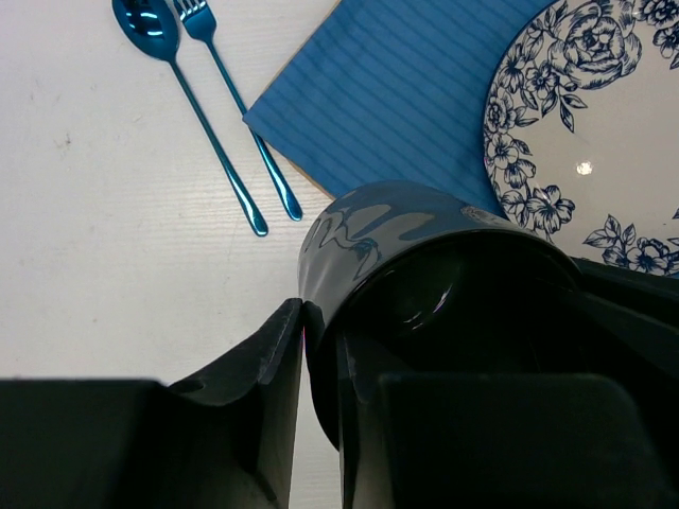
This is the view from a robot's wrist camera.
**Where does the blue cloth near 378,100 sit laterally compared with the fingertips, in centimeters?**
Right: 3.7 centimeters

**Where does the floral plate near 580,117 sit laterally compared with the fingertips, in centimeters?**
Right: 18.9 centimeters

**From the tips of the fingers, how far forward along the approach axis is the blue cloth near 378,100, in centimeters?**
About 21.3 centimeters

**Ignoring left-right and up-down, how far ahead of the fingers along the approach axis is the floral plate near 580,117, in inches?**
About 7.8 inches

